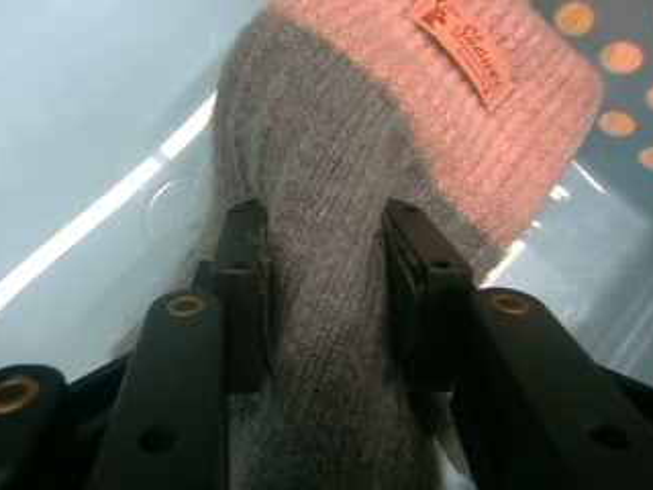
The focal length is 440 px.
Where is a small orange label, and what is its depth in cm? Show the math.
Position in the image: (494, 72)
Edges: (453, 58), (486, 30)
Apparent size = sqrt((486 - 453)^2 + (58 - 30)^2) = 43 px
Physical size ≈ 1.2 cm
Depth = focal length * physical size / apparent size = 440 * 1.2 / 43 = 12.3 cm
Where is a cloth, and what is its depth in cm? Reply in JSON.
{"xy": [356, 125], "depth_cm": 9.7}
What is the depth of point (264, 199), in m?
0.103
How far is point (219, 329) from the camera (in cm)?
6.8
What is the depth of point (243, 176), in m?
0.111
